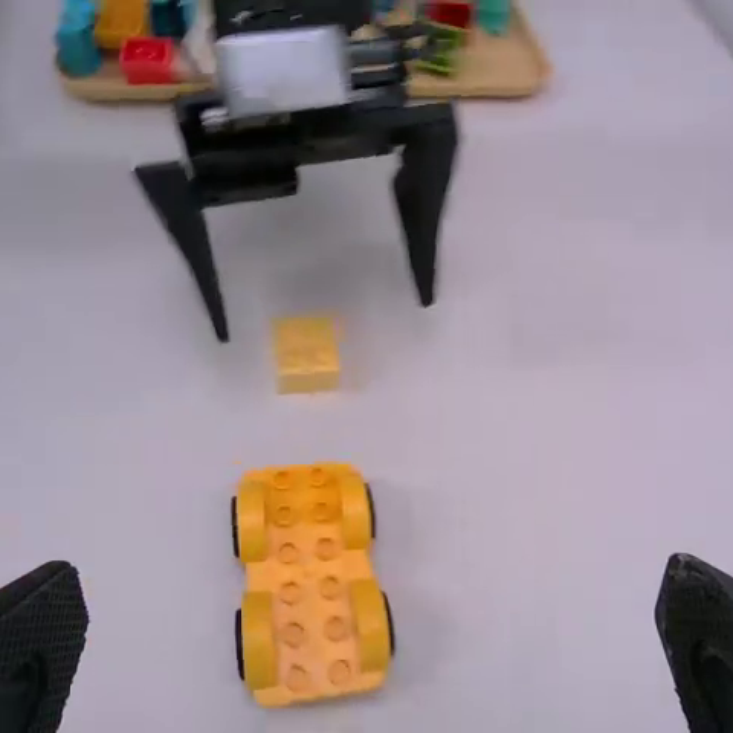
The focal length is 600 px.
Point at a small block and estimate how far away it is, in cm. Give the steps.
Pixel: (306, 356)
Edge pixels: (306, 316), (306, 393)
Apparent size = 393 - 316 = 77 px
Real size ≈ 4.0 cm
Depth = focal length · real size / apparent size = 600 · 4.0 / 77 = 31.2 cm
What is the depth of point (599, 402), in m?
0.328
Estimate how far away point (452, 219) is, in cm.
39.4
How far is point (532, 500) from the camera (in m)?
0.294
